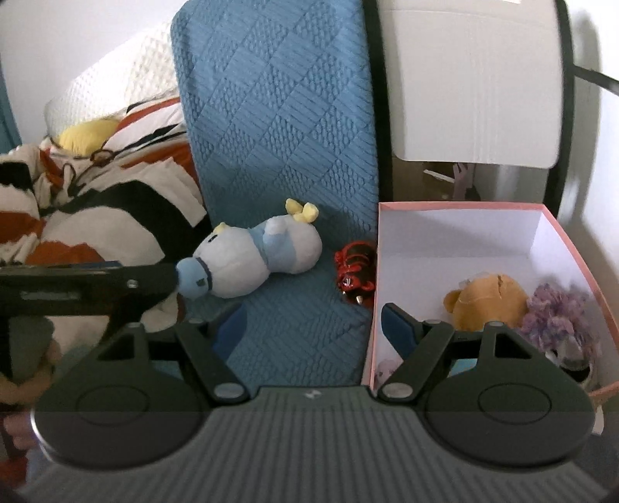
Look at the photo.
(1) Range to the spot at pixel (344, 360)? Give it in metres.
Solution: 0.361
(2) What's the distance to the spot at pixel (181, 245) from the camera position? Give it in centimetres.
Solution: 53.4
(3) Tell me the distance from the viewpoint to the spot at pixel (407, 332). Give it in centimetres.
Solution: 9.9
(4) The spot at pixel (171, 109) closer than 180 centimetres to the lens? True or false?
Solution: true
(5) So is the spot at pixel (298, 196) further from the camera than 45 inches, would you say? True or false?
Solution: false
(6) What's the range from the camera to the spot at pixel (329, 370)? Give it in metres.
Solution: 0.352
